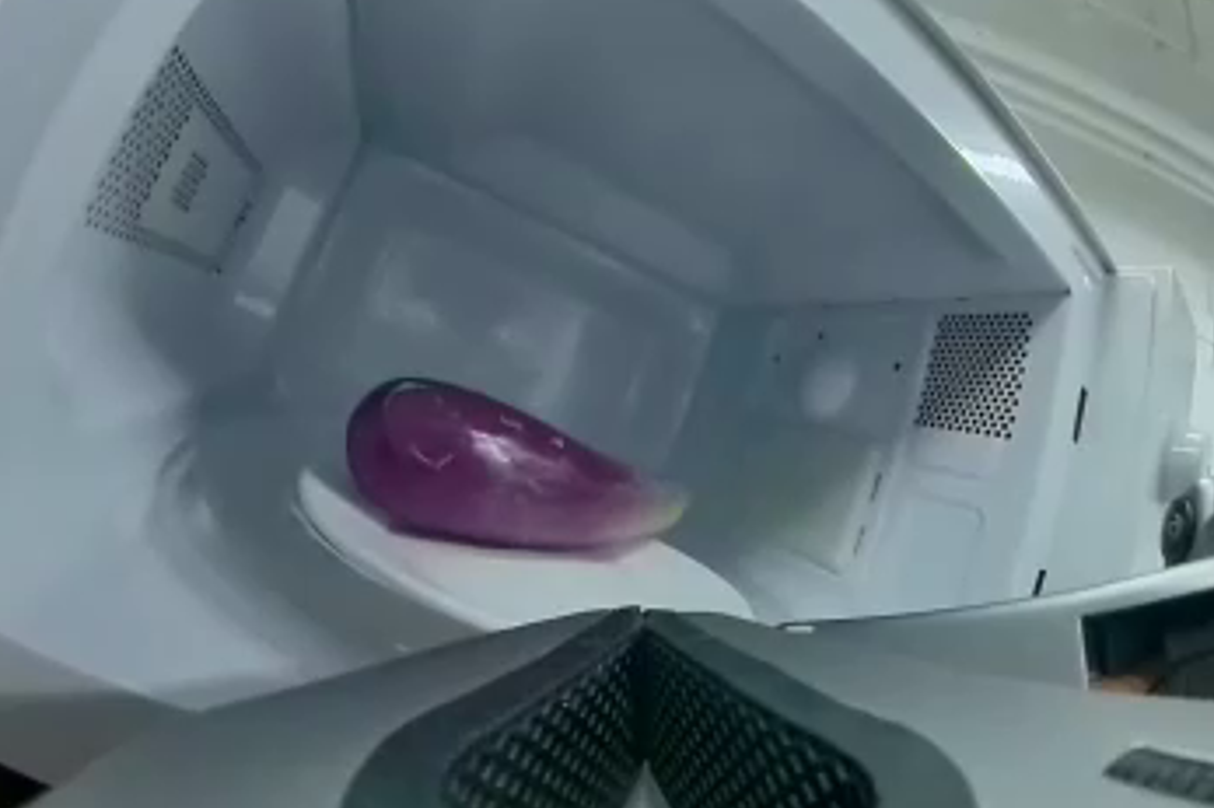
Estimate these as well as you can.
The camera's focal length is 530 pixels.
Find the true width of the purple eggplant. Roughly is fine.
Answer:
4 cm
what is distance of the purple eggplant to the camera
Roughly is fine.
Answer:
14 cm
